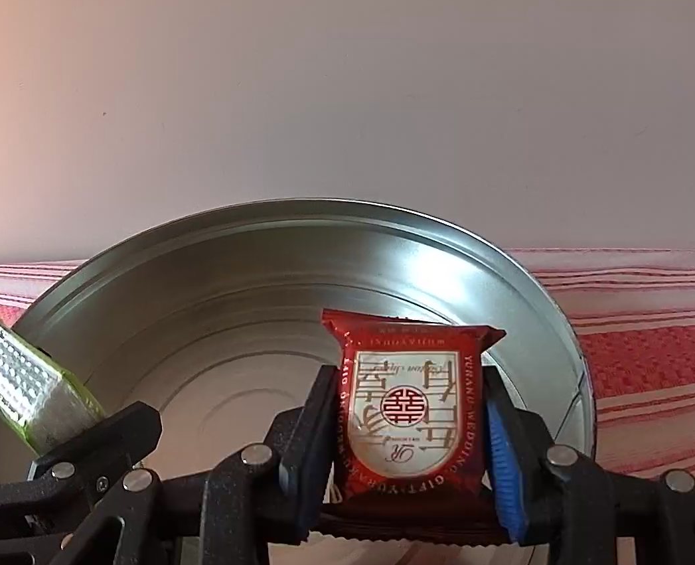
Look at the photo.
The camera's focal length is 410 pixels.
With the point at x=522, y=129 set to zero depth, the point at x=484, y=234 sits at 5.2 centimeters.
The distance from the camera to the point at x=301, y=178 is 30.7 centimeters.
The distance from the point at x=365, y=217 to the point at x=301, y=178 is 9.2 centimeters.
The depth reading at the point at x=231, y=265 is 27.0 centimeters.
